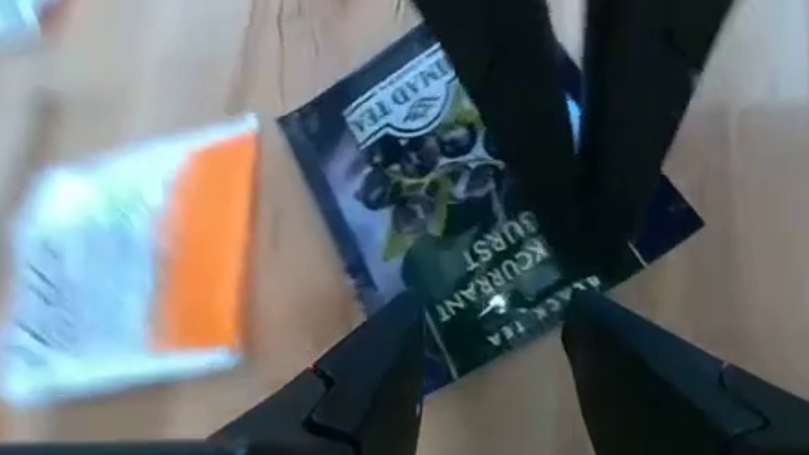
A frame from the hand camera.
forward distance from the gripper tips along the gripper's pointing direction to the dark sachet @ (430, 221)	0.9 cm
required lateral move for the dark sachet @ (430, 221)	Left
